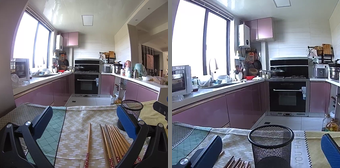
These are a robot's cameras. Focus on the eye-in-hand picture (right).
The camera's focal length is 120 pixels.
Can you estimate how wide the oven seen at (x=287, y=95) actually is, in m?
0.84 m.
